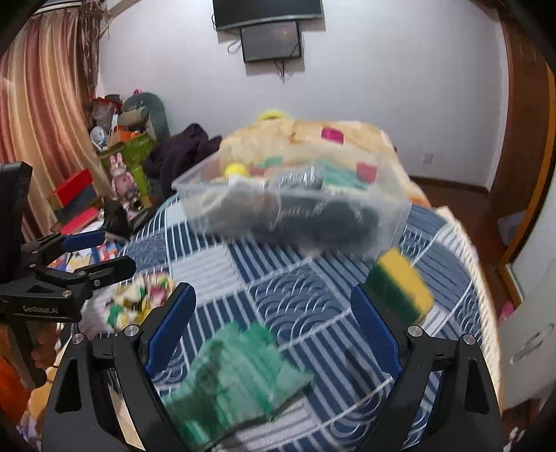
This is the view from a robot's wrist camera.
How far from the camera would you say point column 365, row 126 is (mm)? 735 mm.
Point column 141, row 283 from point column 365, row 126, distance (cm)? 89.0 cm.
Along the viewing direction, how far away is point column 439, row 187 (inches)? 55.9 in.
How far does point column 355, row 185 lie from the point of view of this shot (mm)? 324 mm.
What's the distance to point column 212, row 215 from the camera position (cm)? 23.8 cm.
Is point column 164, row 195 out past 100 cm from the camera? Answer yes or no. No.
